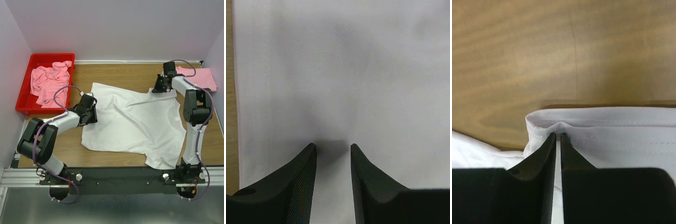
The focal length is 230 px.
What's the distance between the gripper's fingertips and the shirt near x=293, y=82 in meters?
0.048 m.
